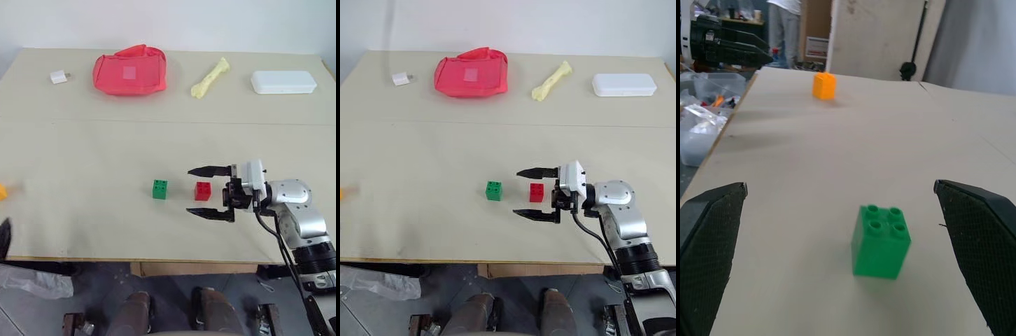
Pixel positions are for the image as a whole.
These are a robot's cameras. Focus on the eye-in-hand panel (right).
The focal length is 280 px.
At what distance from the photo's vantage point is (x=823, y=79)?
489 mm

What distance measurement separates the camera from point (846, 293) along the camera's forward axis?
0.177 metres

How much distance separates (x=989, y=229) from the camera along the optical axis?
74 mm

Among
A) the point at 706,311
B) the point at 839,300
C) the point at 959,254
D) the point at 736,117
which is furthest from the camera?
the point at 736,117

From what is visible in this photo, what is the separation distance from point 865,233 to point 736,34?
11.74 inches

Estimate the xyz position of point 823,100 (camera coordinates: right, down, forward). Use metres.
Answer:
(-0.046, -0.124, 0.501)

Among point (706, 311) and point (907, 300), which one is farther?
point (907, 300)

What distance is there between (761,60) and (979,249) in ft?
1.081

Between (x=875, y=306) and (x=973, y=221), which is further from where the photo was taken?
(x=875, y=306)

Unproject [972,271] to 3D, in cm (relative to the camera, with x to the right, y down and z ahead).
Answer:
(3.6, 3.0, 8.1)

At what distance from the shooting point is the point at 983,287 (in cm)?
7.6

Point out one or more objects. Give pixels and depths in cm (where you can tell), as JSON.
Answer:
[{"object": "person", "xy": [783, 24]}, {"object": "green cube", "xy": [881, 240], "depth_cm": 17.5}]

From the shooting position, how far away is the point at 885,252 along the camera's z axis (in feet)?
0.590

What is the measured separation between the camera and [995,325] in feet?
0.234

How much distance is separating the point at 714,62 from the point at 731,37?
0.039 meters

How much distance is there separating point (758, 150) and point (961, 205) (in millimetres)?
266

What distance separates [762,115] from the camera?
400 mm

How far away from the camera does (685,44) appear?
0.978ft
